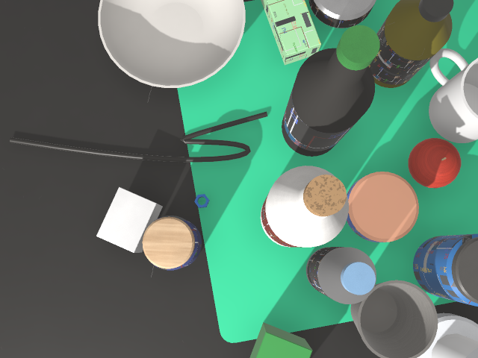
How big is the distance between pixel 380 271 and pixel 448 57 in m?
0.268

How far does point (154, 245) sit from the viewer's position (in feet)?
2.037

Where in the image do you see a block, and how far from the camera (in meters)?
[128, 220], 0.666 meters

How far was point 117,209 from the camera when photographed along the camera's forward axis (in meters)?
0.667

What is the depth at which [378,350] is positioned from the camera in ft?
2.011

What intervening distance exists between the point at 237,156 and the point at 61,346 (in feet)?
1.039

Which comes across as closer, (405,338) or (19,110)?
(405,338)

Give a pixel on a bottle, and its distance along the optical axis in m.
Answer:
[410,39], 0.600 m

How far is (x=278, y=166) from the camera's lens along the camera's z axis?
0.726m

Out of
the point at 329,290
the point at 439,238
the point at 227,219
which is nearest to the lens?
the point at 329,290

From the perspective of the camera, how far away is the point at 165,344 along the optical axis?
0.702m

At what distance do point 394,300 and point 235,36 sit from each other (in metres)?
0.380

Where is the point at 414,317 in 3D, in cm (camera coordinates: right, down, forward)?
(19.9, 15.7, 65.0)

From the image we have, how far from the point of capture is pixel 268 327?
0.675 m

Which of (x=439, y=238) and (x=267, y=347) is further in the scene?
(x=439, y=238)

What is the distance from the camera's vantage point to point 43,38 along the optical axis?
0.748m

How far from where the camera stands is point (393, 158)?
28.61 inches

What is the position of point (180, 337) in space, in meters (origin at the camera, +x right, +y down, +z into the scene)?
(-0.072, 0.194, 0.703)

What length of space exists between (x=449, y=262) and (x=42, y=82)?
21.12 inches
